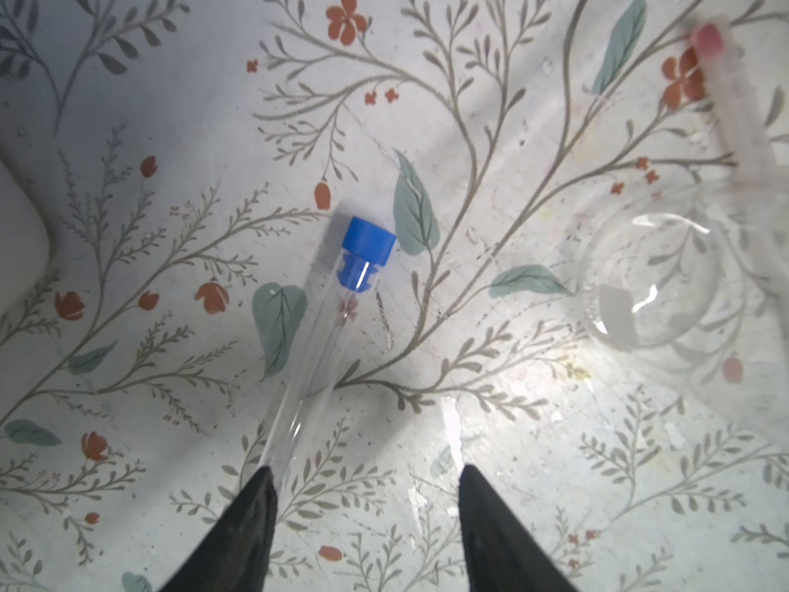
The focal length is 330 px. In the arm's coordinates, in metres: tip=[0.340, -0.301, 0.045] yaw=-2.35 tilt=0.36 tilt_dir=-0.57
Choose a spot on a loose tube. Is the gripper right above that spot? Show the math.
Loose tube: pixel (326, 328)
Spot straight below the gripper: (368, 431)
Gap right in the image: about -0.015 m
Gap up in the image: about 0.037 m
Image right, in the arm's axes = (cos(yaw), sin(yaw)) = (cos(-2.35), sin(-2.35)) = (-0.703, -0.711)
Image up, in the arm's axes = (-sin(yaw), cos(yaw)) = (0.711, -0.703)
Move = gap right * image right + gap up * image up = -0.015 * (-0.703, -0.711) + 0.037 * (0.711, -0.703) = (0.037, -0.015) m
Target = tip + move = (0.340, -0.301) + (0.037, -0.015) = (0.377, -0.316) m
Distance to move = sqrt(0.037^2 + (-0.015)^2) = 0.040 m
Lined up (within 0.02 m)? 0.040 >= 0.02, so no
